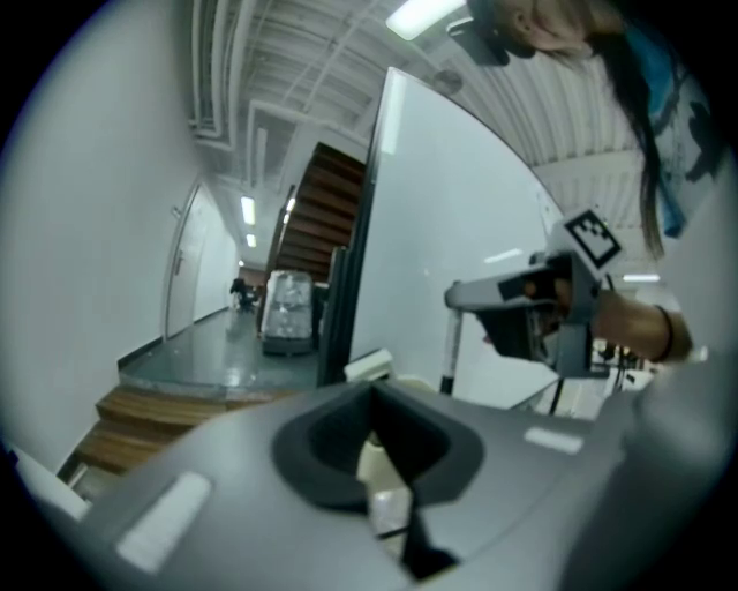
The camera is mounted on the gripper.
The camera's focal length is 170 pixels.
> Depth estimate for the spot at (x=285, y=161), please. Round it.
The range from the camera to the spot at (x=285, y=161) is 1.7m.
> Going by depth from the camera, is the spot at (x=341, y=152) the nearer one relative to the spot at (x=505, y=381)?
No.
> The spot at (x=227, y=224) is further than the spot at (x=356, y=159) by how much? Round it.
Seen from the camera, the spot at (x=227, y=224) lies further off than the spot at (x=356, y=159) by about 1.3m.
